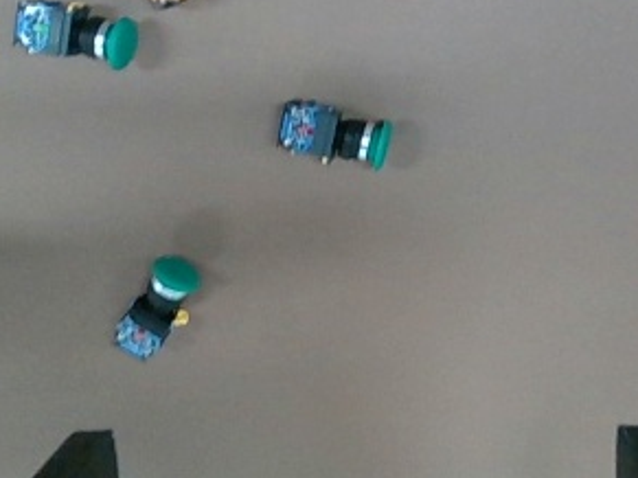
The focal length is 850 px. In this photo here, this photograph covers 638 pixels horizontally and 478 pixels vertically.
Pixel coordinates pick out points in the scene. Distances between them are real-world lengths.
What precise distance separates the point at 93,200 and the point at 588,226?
381 mm

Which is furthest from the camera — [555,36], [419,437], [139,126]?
[419,437]

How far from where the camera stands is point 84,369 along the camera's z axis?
28.76 inches

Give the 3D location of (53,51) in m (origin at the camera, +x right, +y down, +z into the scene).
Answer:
(-0.187, -0.134, 0.615)

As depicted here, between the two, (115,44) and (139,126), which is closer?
(115,44)

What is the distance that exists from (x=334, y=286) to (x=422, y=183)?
108 mm

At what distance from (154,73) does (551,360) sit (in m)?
0.378

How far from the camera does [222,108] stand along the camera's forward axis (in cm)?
64.1

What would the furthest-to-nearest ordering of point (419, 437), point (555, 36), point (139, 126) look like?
1. point (419, 437)
2. point (139, 126)
3. point (555, 36)

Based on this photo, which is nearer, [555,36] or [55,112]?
[555,36]

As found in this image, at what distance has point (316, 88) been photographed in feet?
2.052

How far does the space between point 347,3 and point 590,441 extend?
0.400 m

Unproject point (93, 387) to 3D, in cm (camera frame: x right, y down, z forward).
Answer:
(-18.0, 11.7, 73.5)

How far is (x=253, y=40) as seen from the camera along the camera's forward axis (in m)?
0.620

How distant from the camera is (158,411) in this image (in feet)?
2.407

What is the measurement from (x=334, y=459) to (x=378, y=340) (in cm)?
11.3

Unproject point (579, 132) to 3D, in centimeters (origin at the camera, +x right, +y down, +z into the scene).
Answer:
(19.3, -7.8, 60.8)

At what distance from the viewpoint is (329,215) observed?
0.657 metres

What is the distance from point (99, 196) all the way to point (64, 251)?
0.181ft

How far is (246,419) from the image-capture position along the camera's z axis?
0.726m

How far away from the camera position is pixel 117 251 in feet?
2.268

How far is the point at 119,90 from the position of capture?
0.647m

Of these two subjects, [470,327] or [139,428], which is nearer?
[470,327]
